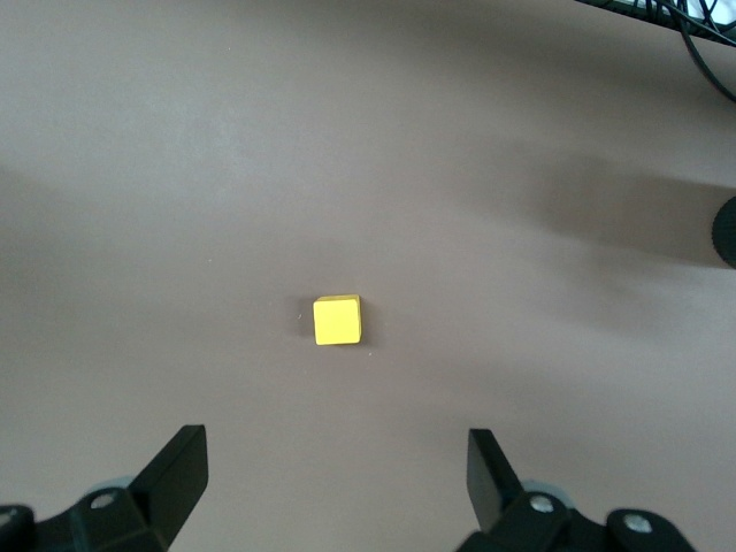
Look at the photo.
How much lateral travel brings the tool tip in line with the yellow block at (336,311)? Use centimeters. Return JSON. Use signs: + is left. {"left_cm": 2.5}
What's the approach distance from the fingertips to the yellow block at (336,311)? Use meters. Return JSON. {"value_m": 0.343}
